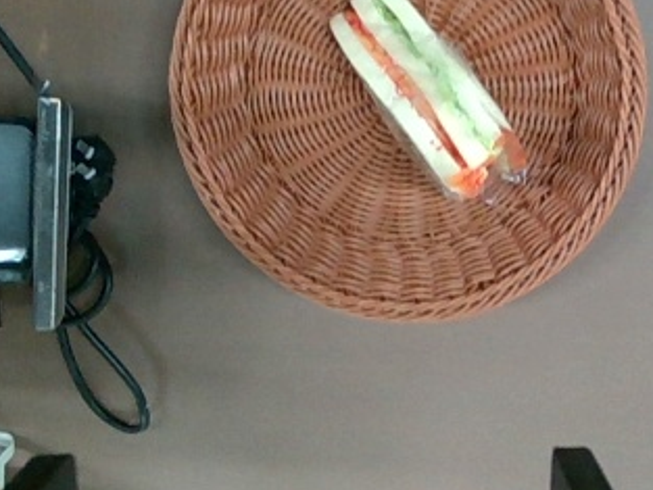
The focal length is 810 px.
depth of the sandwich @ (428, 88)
About 445 mm.
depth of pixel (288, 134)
About 559 mm.
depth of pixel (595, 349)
About 584 mm.
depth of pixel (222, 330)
About 630 mm.
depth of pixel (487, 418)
About 616 mm.
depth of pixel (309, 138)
About 556 mm.
